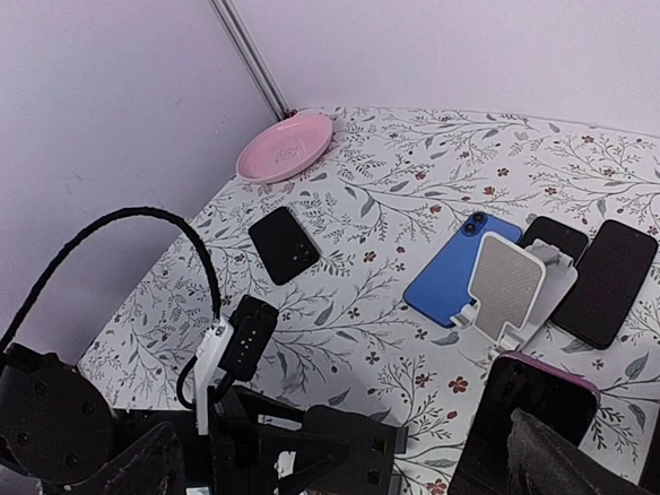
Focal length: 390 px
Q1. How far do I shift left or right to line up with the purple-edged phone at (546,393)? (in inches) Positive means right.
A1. 4.6

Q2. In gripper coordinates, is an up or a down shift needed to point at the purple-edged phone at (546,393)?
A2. down

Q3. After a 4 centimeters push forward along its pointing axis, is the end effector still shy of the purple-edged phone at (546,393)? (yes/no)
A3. yes

